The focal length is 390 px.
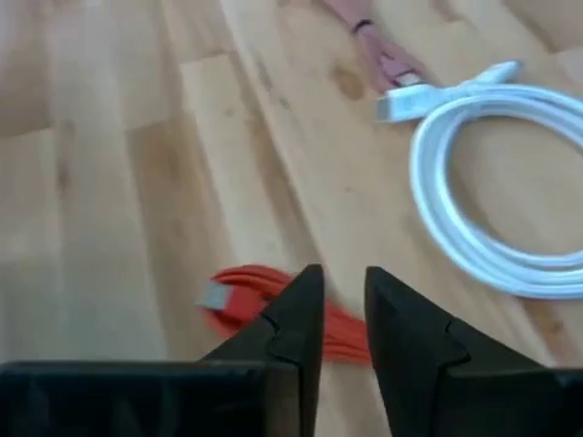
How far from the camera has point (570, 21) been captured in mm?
308

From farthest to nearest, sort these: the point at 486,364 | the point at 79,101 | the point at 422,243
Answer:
the point at 79,101 > the point at 422,243 > the point at 486,364

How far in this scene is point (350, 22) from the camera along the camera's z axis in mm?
300

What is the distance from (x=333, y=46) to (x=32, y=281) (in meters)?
0.249

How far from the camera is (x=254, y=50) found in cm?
29.7

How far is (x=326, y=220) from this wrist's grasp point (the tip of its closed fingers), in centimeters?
12.0

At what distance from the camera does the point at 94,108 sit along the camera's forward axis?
272 millimetres

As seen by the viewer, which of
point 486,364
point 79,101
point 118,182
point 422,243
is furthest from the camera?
point 79,101

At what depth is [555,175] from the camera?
0.237 meters

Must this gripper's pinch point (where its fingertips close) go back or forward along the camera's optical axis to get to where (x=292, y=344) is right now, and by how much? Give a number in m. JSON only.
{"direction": "back", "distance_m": 0.044}

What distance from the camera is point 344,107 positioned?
26.8cm

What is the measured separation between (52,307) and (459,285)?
214 mm

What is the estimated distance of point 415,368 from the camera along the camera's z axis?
0.068 metres

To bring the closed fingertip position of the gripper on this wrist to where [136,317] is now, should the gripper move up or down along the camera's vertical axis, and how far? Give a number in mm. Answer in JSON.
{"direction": "down", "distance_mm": 31}

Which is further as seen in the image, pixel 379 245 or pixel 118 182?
pixel 118 182

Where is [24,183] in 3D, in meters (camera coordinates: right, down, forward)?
(-0.161, -0.021, 0.245)

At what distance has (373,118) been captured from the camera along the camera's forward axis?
0.861 ft

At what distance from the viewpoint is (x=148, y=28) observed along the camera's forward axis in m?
0.311

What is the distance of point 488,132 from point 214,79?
0.193 metres

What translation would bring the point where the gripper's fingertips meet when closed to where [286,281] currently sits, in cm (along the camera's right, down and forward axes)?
(-1.9, 1.2, 9.0)

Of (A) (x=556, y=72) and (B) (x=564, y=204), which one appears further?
(A) (x=556, y=72)

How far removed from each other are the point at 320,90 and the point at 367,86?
0.034 metres

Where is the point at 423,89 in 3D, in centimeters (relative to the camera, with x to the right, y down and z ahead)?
(8.3, -8.1, 24.2)

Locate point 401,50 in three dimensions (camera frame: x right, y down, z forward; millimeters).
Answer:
(80, -122, 281)

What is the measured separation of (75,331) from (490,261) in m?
0.214

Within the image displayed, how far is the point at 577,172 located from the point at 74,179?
31.3 centimetres

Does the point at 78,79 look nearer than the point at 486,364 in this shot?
No
